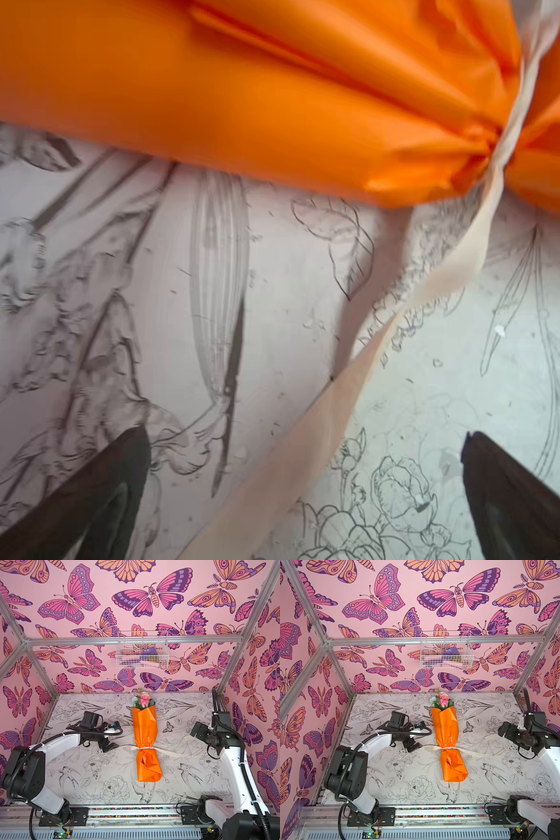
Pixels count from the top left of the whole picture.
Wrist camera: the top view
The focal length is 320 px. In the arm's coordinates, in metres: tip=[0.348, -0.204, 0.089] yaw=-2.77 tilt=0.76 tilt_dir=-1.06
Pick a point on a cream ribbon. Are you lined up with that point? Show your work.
Cream ribbon: at (358, 374)
Where the gripper would land if lowered vertically: (318, 416)
Offset right in the picture ≈ 0.022 m
Offset up in the picture ≈ 0.020 m
Picture right, in the arm's axes = (cos(yaw), sin(yaw)) = (cos(-2.77), sin(-2.77)) = (-0.932, -0.363)
Picture up, in the arm's axes = (-sin(yaw), cos(yaw)) = (0.363, -0.932)
Move = offset right × picture right + offset up × picture up = 0.022 × (-0.932, -0.363) + 0.020 × (0.363, -0.932) = (-0.013, -0.027) m
New position = tip + move = (0.348, -0.204) + (-0.013, -0.027) = (0.335, -0.231) m
Length of the move = √((-0.013)² + (-0.027)²) = 0.030 m
Lined up (within 0.02 m)? 0.030 ≥ 0.02, so no
